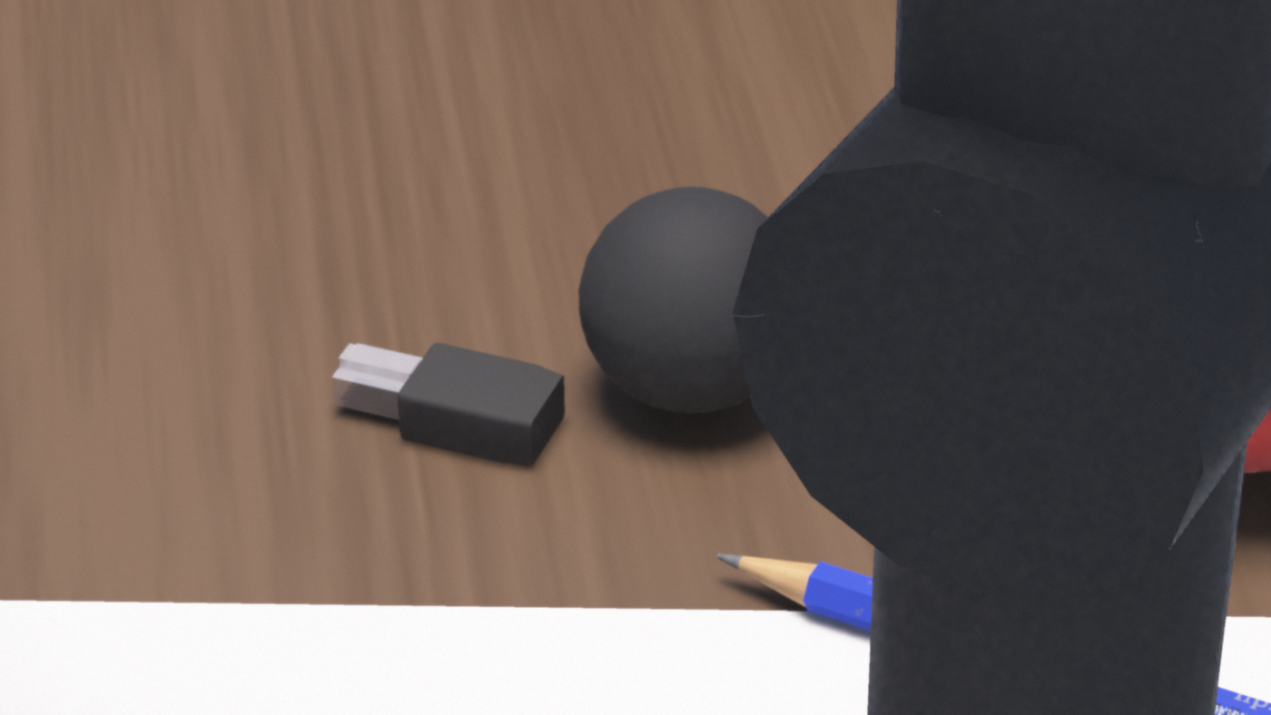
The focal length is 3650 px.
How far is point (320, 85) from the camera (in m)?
0.79
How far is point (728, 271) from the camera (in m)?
0.67
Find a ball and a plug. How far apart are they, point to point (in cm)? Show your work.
Ball: at (671, 298), depth ≈ 66.9 cm
Plug: at (456, 398), depth ≈ 68.2 cm
Gap in the image plane ≈ 4.4 cm
Depth gap = 68.2 − 66.9 = 1.3 cm
Total distance = √(gap in the image plane² + depth gap²) = √(4.4² + 1.3²) = 4.6 cm
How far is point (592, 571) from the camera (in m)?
0.66
